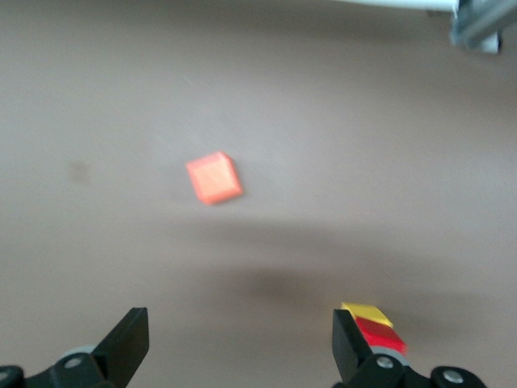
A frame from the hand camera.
depth to the yellow cube: 0.424 m.
the red block at (377, 335) lateral offset from the jaws: 0.144 m right.
the red block at (377, 335) forward offset from the gripper tips along the gripper's pointing direction: 0.185 m.
Aim at the red block at (377, 335) image vertical direction: Down.
L/R offset from the fingertips to the yellow cube: 0.154 m right.
